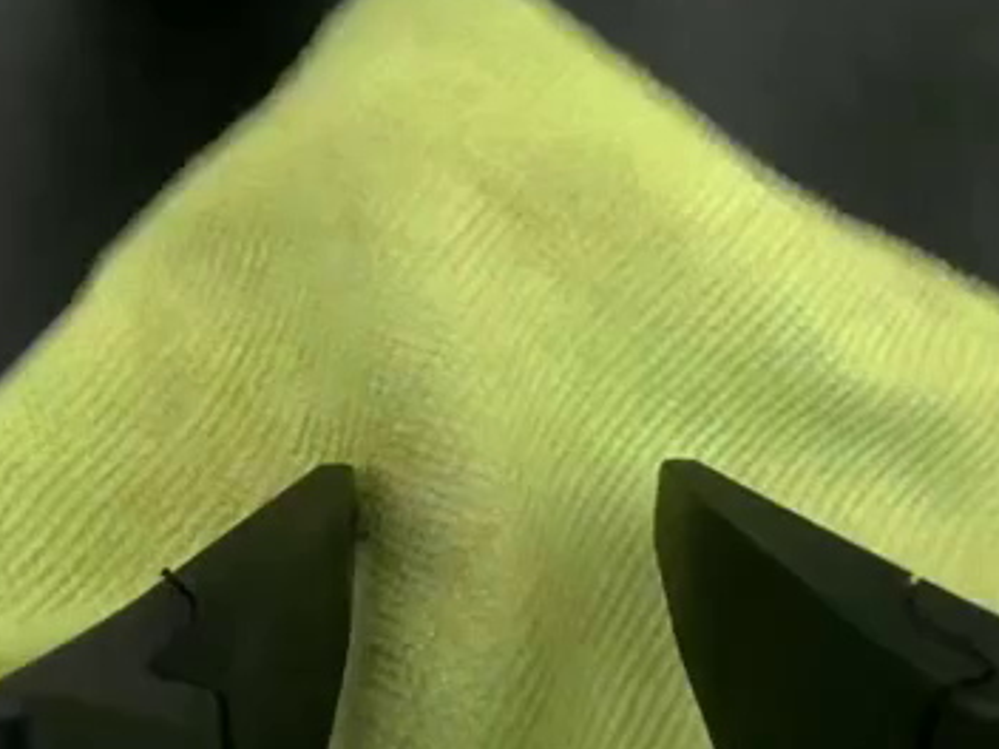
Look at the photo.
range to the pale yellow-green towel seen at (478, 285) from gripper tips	4 centimeters
